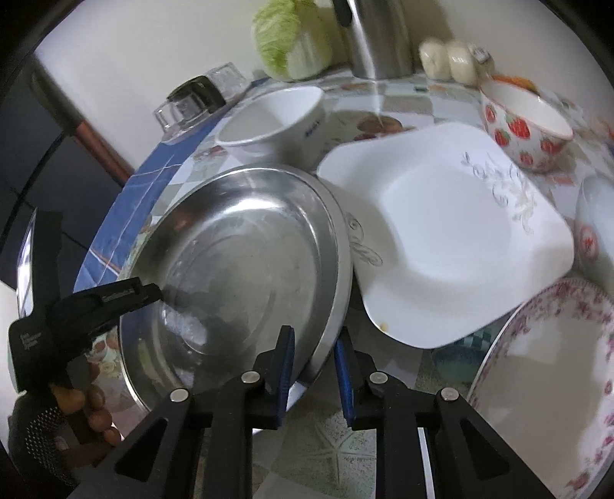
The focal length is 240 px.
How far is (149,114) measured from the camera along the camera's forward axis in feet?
2.106

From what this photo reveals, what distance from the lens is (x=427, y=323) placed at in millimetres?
108

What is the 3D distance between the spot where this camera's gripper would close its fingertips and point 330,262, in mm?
48

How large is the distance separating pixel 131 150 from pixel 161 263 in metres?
1.241

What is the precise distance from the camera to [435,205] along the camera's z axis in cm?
15.9

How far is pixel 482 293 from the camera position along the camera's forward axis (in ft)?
0.378

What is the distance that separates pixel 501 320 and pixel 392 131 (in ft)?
0.715

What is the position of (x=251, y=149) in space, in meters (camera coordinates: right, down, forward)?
(-0.053, -0.108, 0.185)

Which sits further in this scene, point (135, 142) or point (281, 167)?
point (135, 142)

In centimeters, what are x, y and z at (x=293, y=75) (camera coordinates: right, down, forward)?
(-3.6, -39.4, 35.4)

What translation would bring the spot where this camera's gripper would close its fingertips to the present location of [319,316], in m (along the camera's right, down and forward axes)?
(0.004, -0.008, 0.019)

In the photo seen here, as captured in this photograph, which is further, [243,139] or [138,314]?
[243,139]

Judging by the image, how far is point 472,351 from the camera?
114 millimetres

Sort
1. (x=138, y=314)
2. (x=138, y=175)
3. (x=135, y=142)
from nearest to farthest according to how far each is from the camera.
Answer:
(x=138, y=314) < (x=138, y=175) < (x=135, y=142)

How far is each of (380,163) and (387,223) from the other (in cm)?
5.7

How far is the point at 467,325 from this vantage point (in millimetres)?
100

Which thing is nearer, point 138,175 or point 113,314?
point 113,314

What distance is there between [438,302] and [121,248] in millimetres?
432

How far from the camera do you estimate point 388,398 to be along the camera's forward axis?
6.6 cm

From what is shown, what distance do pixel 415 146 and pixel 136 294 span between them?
279 millimetres

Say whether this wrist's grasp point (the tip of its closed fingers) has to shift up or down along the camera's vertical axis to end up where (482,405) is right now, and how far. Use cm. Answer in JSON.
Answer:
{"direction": "down", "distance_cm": 3.9}

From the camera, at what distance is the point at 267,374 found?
0.272ft

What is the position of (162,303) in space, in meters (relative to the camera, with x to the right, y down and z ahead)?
(-0.151, 0.033, 0.205)

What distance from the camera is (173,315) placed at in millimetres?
195

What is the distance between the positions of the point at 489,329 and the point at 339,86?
41.6cm

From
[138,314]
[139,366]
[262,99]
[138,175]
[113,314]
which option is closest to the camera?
[113,314]

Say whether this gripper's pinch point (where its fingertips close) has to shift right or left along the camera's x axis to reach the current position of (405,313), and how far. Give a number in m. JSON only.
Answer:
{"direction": "right", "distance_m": 0.048}
